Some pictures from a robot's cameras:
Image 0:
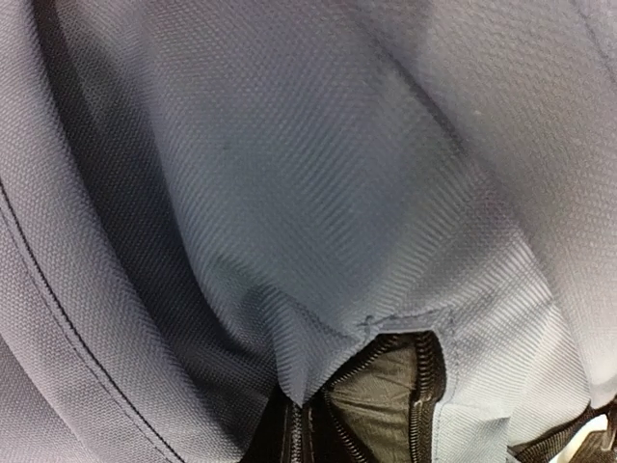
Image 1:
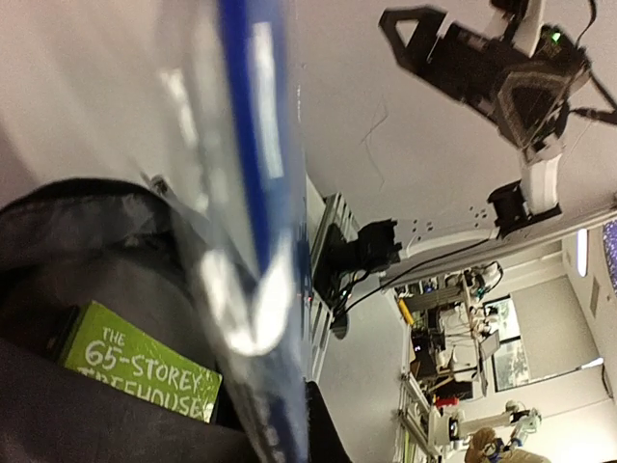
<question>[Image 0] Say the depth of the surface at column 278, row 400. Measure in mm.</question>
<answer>78mm.</answer>
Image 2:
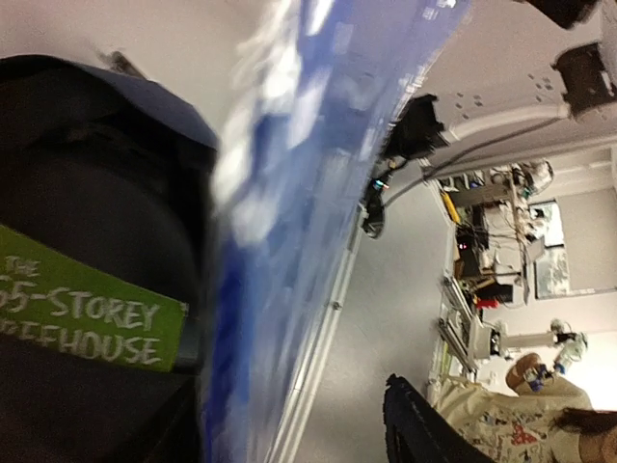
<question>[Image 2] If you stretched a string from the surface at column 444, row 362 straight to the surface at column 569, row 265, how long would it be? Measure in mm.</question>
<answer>4555mm.</answer>
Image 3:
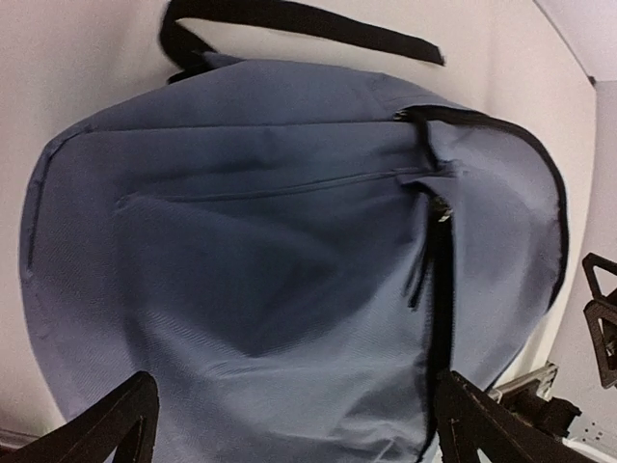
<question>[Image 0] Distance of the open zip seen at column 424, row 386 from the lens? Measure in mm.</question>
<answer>98mm.</answer>
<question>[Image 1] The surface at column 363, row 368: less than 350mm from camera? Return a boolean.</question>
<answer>False</answer>
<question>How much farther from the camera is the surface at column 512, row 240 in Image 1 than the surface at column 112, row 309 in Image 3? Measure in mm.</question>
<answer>597mm.</answer>
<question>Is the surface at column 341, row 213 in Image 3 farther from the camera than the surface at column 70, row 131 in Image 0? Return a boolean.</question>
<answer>True</answer>
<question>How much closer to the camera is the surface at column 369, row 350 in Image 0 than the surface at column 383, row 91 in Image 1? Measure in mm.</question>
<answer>525mm.</answer>
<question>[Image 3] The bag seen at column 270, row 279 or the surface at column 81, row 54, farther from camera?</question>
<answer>The surface at column 81, row 54.</answer>
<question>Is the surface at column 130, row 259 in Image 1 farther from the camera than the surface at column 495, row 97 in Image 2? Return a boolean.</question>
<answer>False</answer>
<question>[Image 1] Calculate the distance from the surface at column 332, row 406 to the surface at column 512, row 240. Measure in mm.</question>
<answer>594mm.</answer>
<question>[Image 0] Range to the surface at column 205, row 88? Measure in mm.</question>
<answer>68mm.</answer>
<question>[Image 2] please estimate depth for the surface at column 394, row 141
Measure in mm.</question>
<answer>475mm.</answer>
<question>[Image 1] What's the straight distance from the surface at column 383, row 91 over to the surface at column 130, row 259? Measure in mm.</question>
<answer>563mm.</answer>
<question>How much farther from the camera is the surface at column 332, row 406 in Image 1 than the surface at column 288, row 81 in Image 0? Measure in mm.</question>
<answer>455mm.</answer>
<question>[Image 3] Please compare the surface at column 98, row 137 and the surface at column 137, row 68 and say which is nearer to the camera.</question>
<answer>The surface at column 98, row 137.</answer>
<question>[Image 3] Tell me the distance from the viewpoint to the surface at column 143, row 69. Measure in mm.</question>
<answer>197mm.</answer>
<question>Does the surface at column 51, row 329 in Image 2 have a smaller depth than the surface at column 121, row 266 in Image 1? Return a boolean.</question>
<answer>True</answer>
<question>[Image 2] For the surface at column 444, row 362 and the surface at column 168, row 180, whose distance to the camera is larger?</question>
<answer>The surface at column 444, row 362.</answer>
